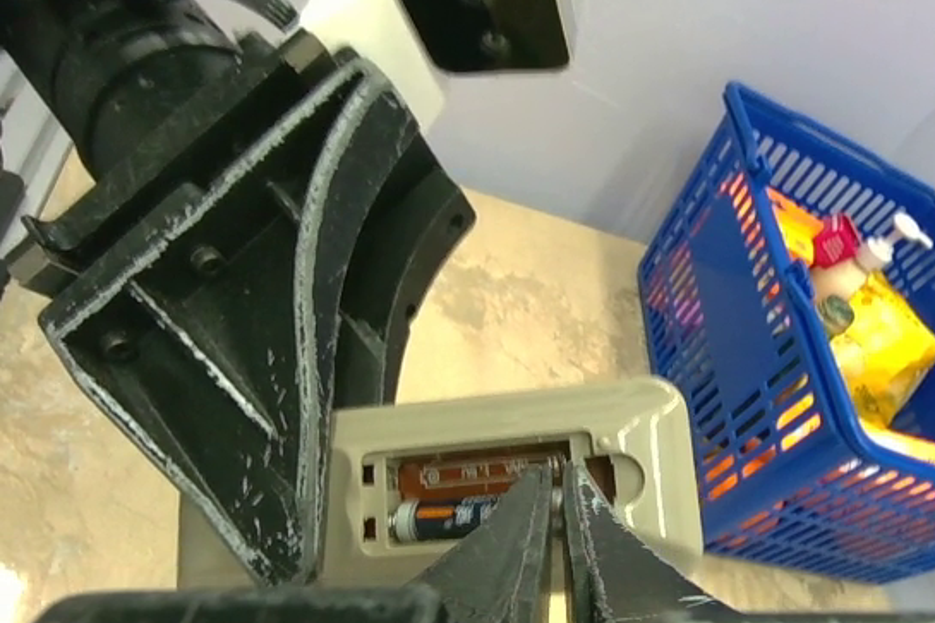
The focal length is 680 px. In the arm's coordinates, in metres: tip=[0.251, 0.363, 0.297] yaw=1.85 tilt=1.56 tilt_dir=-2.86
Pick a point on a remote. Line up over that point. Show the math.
Remote: at (639, 436)
Where the gripper would land: (556, 479)
Error right in the image ≈ 0.014 m
Error up in the image ≈ 0.008 m
Image right, in the arm's axes = (cos(yaw), sin(yaw)) = (cos(1.85), sin(1.85)) = (-0.276, 0.961)
Image up, in the arm's axes = (-sin(yaw), cos(yaw)) = (-0.961, -0.276)
Move = error right * image right + error up * image up = 0.014 * (-0.276, 0.961) + 0.008 * (-0.961, -0.276) = (-0.012, 0.011) m
Target = tip + move = (0.251, 0.363) + (-0.012, 0.011) = (0.239, 0.374) m
Length of the move = sqrt((-0.012)^2 + 0.011^2) = 0.016 m
Lined up to begin with (within 0.02 m)? 0.016 < 0.02, so yes
